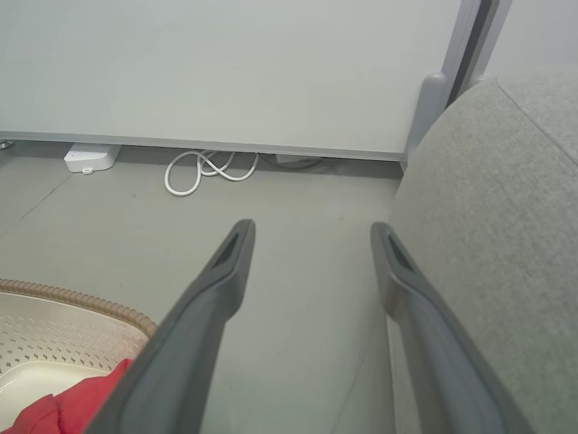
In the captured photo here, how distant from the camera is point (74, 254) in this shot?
1.730ft

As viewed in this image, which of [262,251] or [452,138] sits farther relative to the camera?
[262,251]

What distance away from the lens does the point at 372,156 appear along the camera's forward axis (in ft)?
2.00

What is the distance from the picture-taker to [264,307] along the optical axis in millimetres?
444

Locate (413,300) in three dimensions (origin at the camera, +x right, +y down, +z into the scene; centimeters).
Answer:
(3.1, 2.1, 7.2)

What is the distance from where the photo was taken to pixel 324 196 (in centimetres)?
62.1

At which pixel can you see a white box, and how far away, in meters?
[87,158], 0.685 meters

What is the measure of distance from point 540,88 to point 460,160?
0.217 ft

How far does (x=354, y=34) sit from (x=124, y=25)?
378 millimetres

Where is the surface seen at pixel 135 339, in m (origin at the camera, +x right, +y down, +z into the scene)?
(-0.141, 0.112, 0.280)

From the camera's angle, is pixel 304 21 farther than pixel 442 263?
Yes

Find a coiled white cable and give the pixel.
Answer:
[203, 172]

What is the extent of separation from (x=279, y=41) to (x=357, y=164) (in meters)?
0.33

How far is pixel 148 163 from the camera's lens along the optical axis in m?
0.72

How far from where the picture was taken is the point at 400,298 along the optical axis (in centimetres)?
7.7

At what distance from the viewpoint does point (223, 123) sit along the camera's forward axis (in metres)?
0.60

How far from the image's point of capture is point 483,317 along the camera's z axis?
131mm

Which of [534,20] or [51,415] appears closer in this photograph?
[51,415]

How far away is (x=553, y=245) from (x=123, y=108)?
697 millimetres
